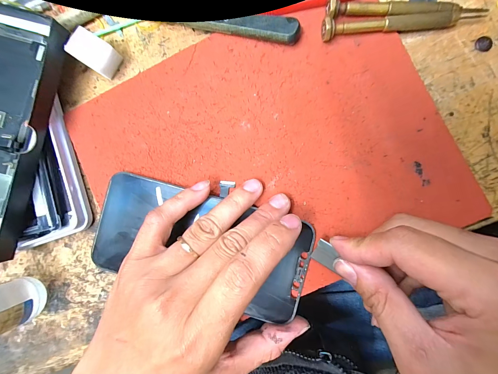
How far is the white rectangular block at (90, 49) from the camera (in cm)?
18.9
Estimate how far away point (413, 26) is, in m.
0.167
